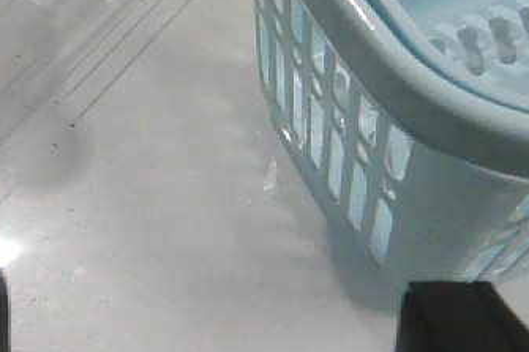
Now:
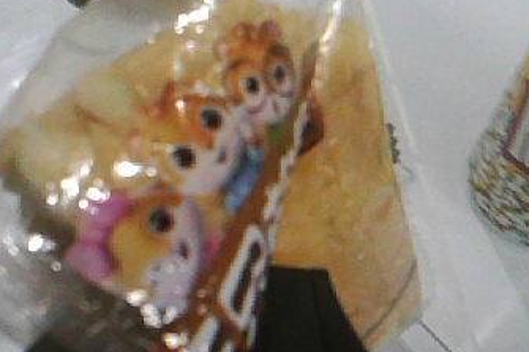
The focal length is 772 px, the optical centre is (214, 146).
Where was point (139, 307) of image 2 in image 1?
out of view
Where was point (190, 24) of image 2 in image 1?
out of view
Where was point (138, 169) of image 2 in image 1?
out of view
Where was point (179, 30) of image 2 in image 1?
out of view
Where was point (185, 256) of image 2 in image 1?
out of view
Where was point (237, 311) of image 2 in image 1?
out of view
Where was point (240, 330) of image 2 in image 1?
out of view
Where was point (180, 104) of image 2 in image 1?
out of view
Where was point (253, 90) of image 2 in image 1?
out of view
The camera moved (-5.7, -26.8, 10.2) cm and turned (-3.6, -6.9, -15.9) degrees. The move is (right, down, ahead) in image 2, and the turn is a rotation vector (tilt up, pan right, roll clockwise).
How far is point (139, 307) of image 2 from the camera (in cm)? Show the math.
Same point in image 1: out of view, so can't triangulate
Depth: about 8.8 cm
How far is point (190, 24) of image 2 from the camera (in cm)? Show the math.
Same point in image 1: out of view, so can't triangulate
Depth: about 11.1 cm
